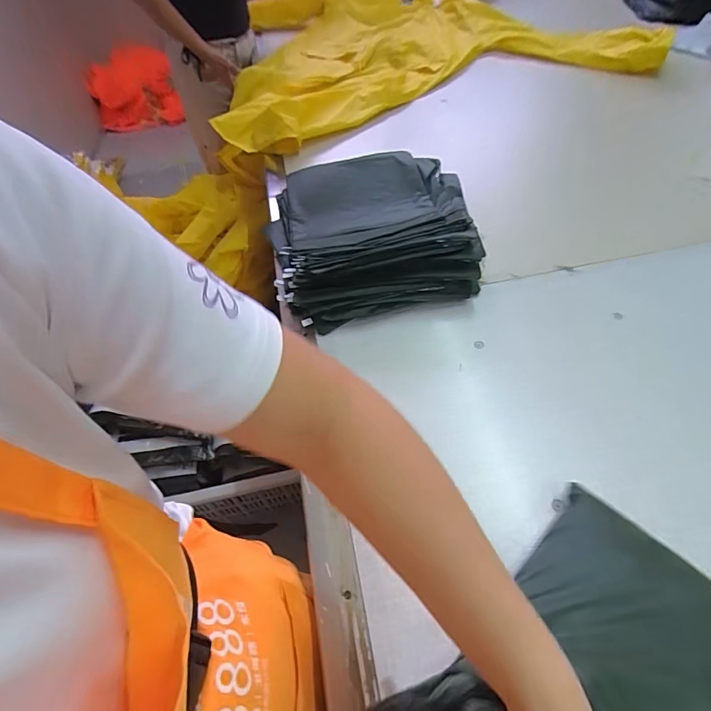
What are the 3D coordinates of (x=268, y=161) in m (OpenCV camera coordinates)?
(-0.213, -0.476, 1.033)

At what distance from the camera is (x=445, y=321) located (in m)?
0.660

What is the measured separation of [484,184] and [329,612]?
102.8 centimetres

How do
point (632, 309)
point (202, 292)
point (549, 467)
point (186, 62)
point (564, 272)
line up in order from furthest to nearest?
point (186, 62) > point (564, 272) > point (632, 309) > point (549, 467) > point (202, 292)

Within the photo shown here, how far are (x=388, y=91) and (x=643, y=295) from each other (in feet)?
2.730

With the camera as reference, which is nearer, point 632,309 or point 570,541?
point 570,541

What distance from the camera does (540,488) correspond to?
19.27 inches

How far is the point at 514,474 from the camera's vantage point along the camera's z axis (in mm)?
506

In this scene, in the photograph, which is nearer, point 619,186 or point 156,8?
point 619,186

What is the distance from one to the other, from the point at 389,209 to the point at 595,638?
0.680 metres

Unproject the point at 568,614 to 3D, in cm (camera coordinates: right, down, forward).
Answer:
(17.4, 21.1, 34.4)

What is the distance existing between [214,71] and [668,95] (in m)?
1.228

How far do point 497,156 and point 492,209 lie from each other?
13.1 cm

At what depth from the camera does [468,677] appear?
1.035ft

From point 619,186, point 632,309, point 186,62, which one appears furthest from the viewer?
point 186,62

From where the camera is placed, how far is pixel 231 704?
0.934 feet

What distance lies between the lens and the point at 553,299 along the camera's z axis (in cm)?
66.2

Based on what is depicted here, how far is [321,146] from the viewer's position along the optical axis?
3.227ft

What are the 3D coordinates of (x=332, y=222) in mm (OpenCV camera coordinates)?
(-42, -243, 769)

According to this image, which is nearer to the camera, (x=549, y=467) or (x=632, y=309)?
(x=549, y=467)

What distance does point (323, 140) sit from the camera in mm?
974

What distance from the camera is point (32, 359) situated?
15.8cm

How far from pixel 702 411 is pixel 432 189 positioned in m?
0.547
